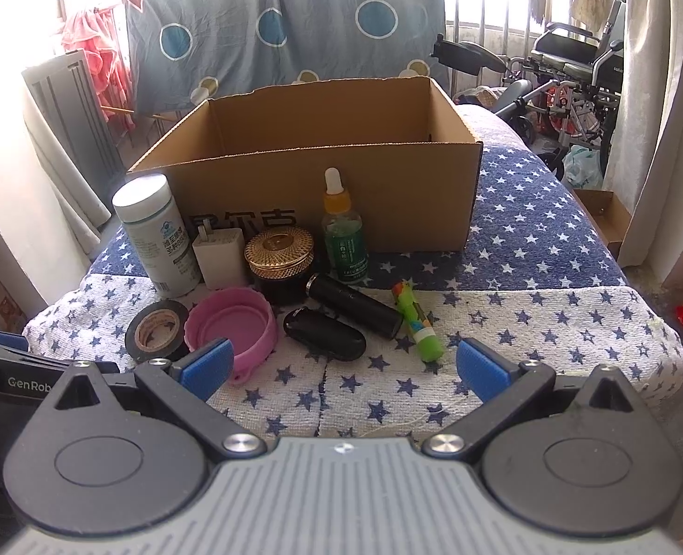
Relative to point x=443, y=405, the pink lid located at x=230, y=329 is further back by 69 mm.
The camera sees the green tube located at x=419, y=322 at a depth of 295 mm.
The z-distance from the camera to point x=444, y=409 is 257 mm.
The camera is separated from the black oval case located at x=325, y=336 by 299 mm.
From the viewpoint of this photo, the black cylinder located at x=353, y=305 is 315 mm away.
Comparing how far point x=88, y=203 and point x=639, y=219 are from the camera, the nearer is point x=639, y=219.
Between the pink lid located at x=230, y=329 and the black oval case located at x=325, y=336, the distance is 99 mm.
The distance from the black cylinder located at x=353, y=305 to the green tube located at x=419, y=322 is 60 mm.
